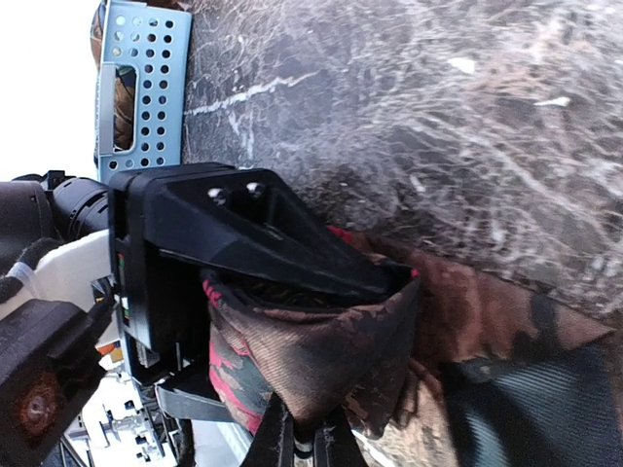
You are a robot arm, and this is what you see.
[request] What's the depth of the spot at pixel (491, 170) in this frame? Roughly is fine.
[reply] 8 centimetres
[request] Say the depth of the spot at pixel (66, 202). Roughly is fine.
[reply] 16 centimetres
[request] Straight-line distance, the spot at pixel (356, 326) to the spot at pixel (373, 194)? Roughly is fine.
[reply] 6 centimetres
